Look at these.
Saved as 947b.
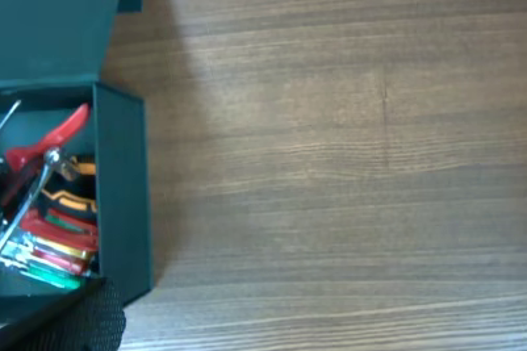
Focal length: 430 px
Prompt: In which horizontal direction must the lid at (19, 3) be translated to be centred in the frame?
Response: Right.

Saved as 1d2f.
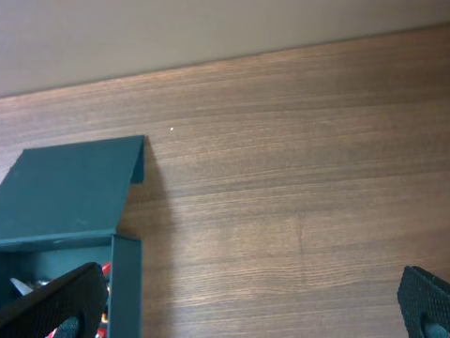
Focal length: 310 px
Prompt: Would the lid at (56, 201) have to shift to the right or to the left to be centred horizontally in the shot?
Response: Right.

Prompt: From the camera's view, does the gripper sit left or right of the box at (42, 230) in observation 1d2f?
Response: Right.

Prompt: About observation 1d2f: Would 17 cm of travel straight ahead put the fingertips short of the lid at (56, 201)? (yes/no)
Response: Yes.

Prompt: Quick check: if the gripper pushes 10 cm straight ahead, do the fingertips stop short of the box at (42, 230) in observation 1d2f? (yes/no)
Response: Yes.

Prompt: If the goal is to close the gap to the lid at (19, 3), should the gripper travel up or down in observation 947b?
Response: Up.

